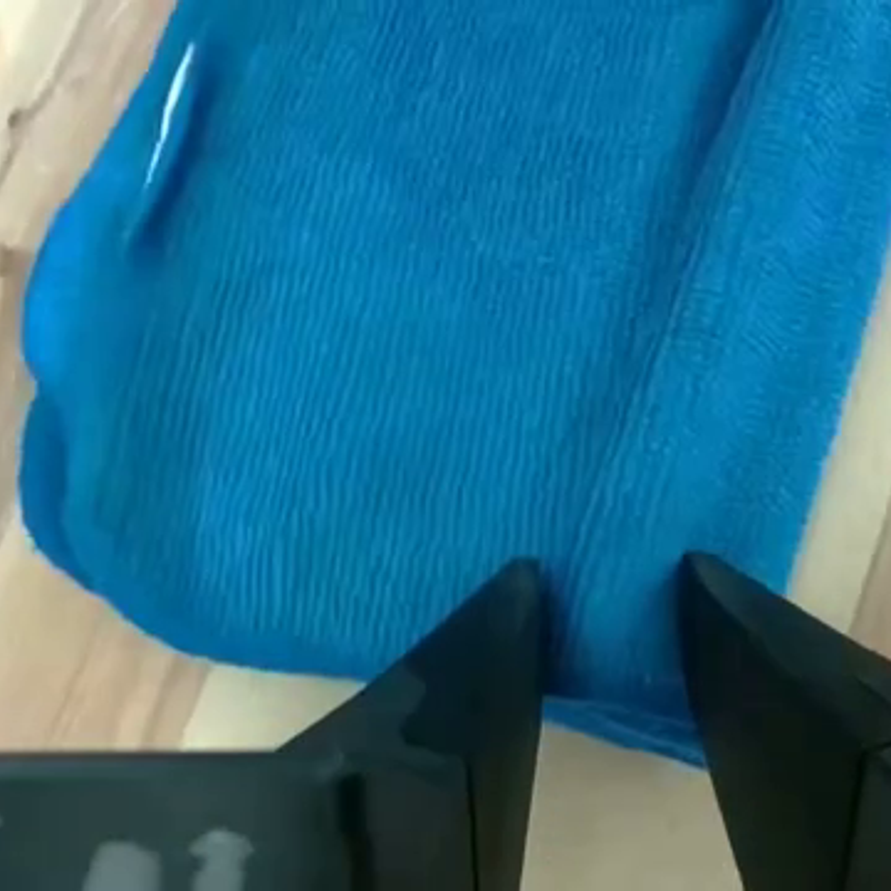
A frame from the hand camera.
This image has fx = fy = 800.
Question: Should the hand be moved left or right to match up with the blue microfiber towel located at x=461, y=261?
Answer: Left.

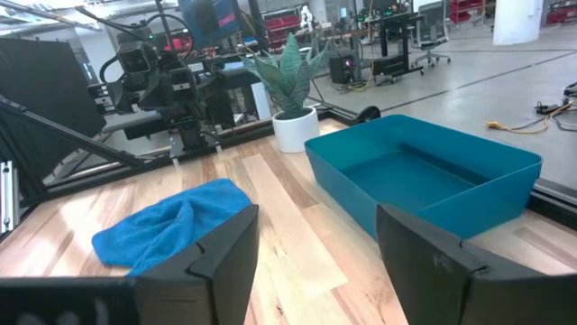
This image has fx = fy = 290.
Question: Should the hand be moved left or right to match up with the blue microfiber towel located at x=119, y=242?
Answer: Left.

